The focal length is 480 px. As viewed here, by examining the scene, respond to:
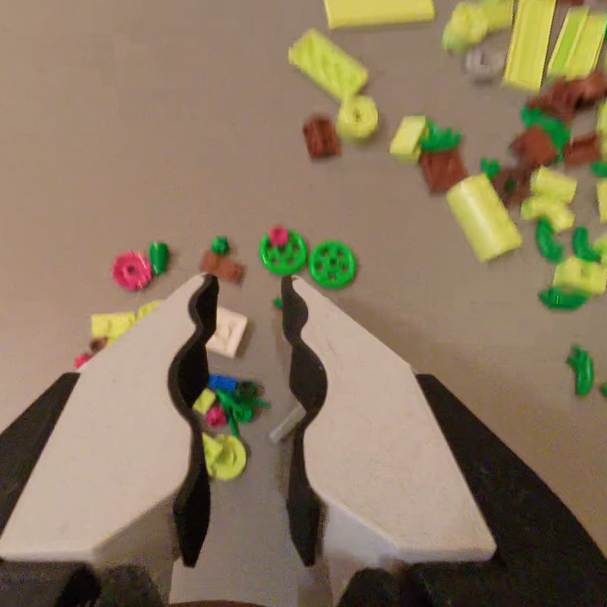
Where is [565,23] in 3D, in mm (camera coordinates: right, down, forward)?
(114, -124, 232)

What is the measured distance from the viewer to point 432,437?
0.08 meters

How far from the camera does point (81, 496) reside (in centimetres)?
6.6

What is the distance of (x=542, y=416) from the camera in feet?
0.64

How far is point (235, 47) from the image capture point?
0.693 feet

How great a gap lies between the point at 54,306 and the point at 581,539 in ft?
0.57

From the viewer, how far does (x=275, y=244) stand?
0.612ft

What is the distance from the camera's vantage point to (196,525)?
6.9 cm

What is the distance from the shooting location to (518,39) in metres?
0.23

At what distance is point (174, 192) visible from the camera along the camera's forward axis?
192mm

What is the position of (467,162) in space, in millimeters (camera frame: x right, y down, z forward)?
(68, -59, 215)

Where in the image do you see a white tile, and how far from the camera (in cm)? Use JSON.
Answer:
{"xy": [230, 332], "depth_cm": 17.9}
